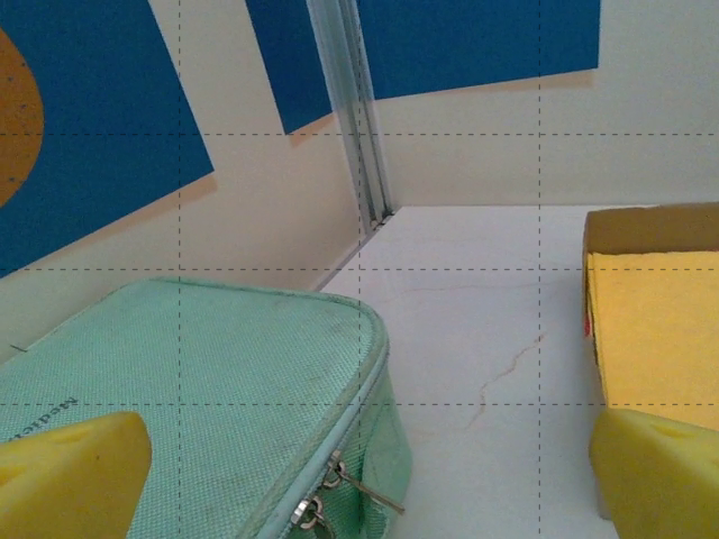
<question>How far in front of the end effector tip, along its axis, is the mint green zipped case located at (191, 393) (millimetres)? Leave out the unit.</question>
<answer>79</answer>
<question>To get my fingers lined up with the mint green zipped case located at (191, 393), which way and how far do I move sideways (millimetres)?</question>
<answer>left 75</answer>
